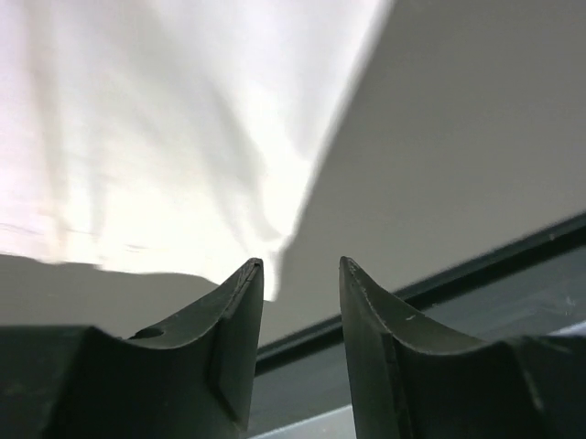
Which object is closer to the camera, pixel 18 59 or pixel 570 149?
pixel 18 59

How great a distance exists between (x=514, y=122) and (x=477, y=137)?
0.78 inches

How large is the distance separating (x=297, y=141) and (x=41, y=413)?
6.33 inches

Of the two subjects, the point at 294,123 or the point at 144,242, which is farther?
the point at 144,242

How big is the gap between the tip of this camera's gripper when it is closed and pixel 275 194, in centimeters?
6.1

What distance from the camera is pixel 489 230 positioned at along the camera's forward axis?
243mm

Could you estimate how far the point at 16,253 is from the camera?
0.676ft

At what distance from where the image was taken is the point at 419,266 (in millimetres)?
260

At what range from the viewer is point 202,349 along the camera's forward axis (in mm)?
61

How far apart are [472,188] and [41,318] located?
0.302 metres

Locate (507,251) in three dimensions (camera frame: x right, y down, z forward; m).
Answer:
(0.154, 0.023, 0.260)

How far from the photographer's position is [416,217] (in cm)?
22.7

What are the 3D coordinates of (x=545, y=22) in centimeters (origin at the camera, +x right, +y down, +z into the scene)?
(11.0, -8.8, 15.7)

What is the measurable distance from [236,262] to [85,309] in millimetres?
117

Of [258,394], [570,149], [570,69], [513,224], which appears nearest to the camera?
[570,69]

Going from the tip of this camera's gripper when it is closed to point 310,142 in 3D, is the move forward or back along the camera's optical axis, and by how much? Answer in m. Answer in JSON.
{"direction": "forward", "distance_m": 0.031}

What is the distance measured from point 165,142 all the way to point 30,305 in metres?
0.166

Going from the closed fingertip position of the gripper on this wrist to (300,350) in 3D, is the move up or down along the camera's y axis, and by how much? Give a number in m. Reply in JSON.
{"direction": "down", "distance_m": 0.098}

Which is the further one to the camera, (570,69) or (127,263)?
(127,263)

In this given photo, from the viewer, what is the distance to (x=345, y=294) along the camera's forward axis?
125 mm

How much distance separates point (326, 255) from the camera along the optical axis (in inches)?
9.45

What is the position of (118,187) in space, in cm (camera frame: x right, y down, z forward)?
(-9.3, -1.7, 18.5)

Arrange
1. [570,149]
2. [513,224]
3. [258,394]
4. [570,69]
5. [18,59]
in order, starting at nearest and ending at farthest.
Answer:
[18,59]
[570,69]
[570,149]
[513,224]
[258,394]

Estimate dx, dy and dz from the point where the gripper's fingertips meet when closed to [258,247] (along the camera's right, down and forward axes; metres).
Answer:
(-0.025, -0.002, 0.074)

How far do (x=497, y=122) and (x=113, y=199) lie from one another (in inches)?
8.19

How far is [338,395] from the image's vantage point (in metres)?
0.383

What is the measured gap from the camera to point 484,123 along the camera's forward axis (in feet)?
0.614
